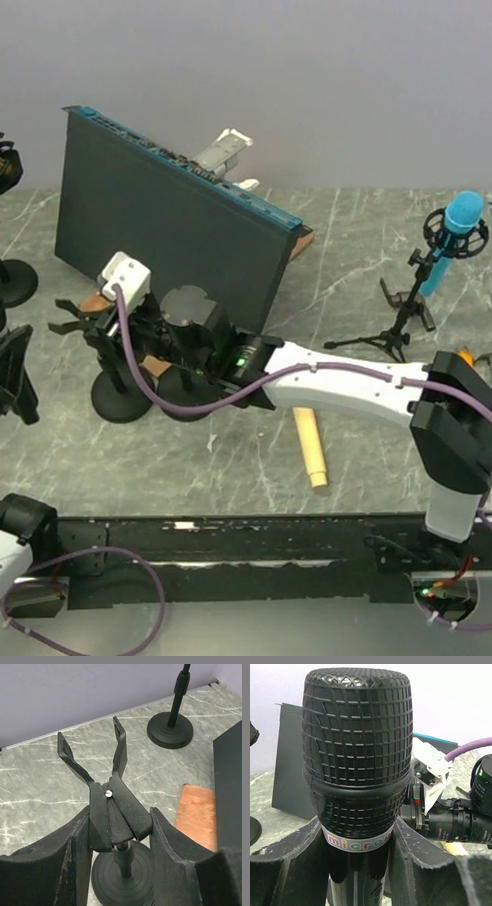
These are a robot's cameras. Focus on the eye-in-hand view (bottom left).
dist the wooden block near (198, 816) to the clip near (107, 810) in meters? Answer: About 0.302 m.
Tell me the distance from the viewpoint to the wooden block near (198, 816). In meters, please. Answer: Approximately 0.389 m.
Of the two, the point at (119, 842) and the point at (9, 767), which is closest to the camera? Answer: The point at (119, 842), by the look of it.
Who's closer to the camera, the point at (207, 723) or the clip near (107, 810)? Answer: The closer one is the clip near (107, 810).
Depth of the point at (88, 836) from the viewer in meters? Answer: The depth is 0.114 m.
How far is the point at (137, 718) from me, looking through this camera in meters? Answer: Maybe 0.543 m.
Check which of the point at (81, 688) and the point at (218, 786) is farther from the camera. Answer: the point at (81, 688)
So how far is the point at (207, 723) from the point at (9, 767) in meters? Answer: They're about 0.469 m apart.
